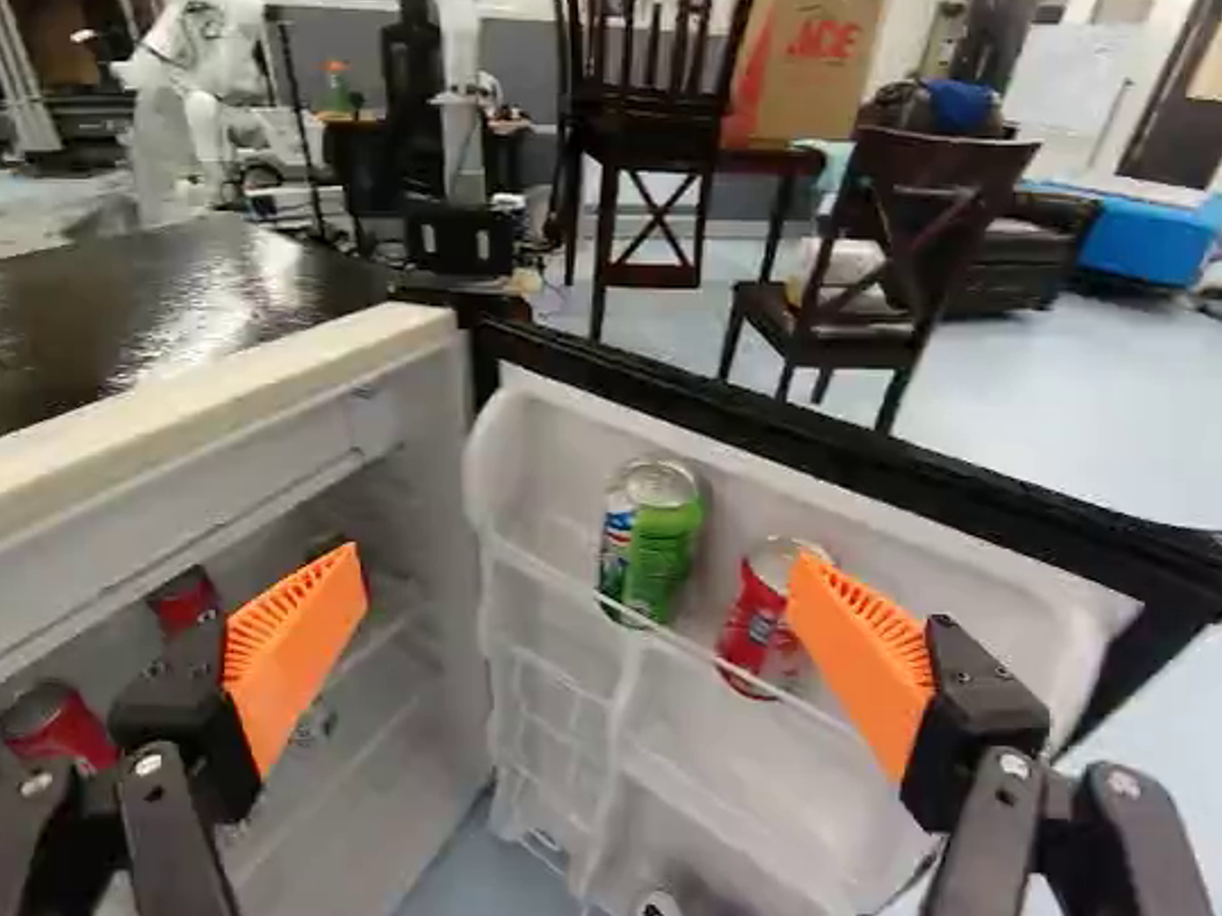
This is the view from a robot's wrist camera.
Q1. Which side should I shove the cardboard box located at x=803, y=57 from, right or left, so it slides out of the frame across the more distant side edge?
a: left b: right
A1. b

Q2. Suppose the likeliest red metal can located at x=48, y=724 is to be moved into the green can located at x=654, y=497's column of the photo. Is the needed shift toward the right?
a: yes b: no
A2. a

Q3. If someone meant to list the likeliest red metal can located at x=48, y=724 and the green can located at x=654, y=497 from left to right but mistakenly went right to left, which would they name first, the green can located at x=654, y=497 or the likeliest red metal can located at x=48, y=724?
a: the likeliest red metal can b: the green can
A3. b

